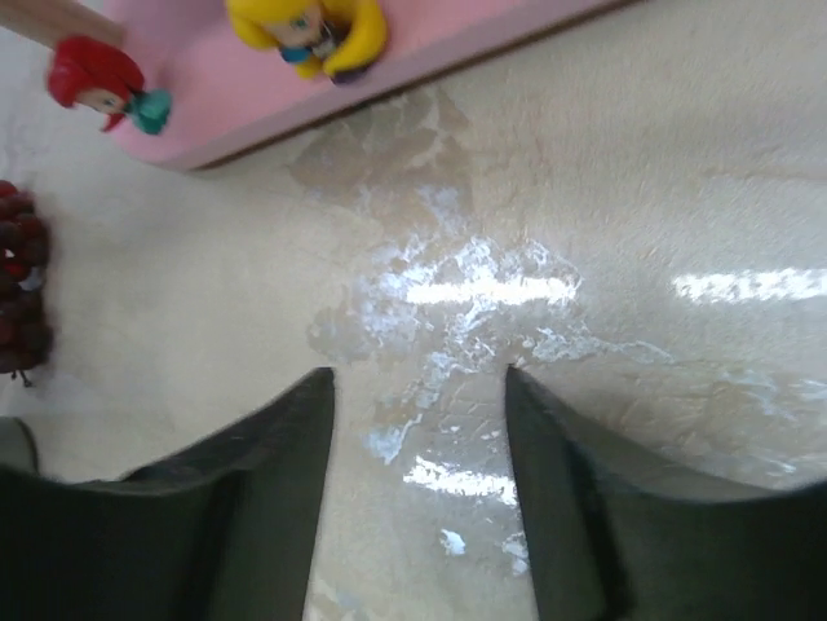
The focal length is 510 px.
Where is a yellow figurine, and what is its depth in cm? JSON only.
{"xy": [337, 38], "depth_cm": 17.8}
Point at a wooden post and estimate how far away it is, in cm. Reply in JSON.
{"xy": [44, 22], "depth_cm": 26.7}
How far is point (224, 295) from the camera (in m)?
0.27
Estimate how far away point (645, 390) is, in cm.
15.8
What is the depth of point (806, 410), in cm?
13.6
